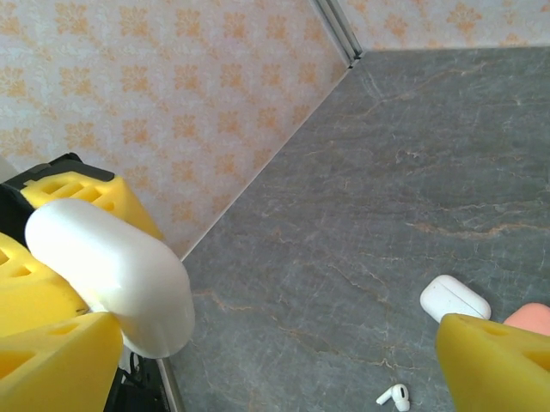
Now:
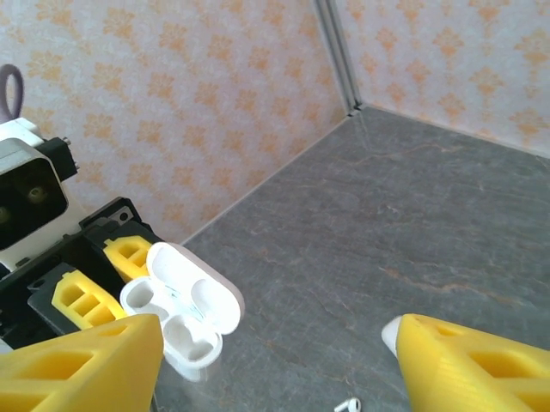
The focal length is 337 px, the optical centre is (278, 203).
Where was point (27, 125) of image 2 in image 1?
moved
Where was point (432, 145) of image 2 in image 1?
[449, 71]
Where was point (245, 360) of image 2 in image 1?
[271, 356]
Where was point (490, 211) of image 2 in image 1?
[535, 127]
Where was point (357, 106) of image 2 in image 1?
[357, 56]
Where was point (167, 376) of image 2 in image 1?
[193, 383]
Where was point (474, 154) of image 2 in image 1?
[503, 66]
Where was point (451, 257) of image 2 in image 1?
[494, 193]
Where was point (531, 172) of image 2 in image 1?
out of view
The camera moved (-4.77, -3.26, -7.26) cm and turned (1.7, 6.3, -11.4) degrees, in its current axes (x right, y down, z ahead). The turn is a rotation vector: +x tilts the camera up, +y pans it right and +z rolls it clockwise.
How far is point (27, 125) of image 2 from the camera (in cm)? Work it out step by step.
Same point in image 1: it moved, so can't triangulate
Estimated depth: about 18.6 cm
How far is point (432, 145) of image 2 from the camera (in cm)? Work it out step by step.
Same point in image 1: (449, 71)
Lens distortion: small
With the camera's turn undone = (449, 71) rotated by (-1.7, -6.3, 11.4) degrees = (424, 119)
Shift in y = 119 - 145 = -26 px
Pixels from centre = 119 - 203 = -84 px
Depth = (focal length * move down - pixels from centre * move ahead) / shift = (337 * (-3.26) - (-84) * (-7.26)) / (-26) = (-1098.62 - 609.84) / (-26) = -1708.46 / (-26) = 65.7 cm
